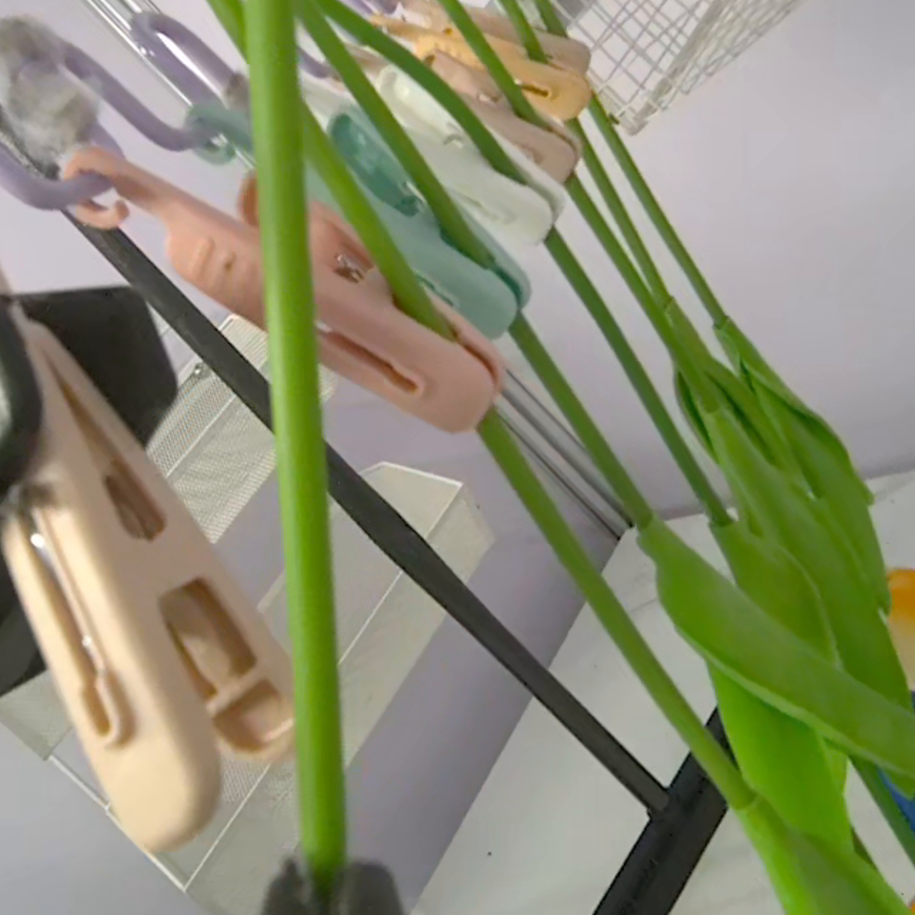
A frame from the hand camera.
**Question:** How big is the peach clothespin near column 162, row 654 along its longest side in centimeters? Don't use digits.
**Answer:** Four centimetres.

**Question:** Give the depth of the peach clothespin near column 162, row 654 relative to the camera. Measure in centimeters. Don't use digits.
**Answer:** Ten centimetres.

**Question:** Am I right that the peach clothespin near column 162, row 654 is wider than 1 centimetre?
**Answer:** Yes.

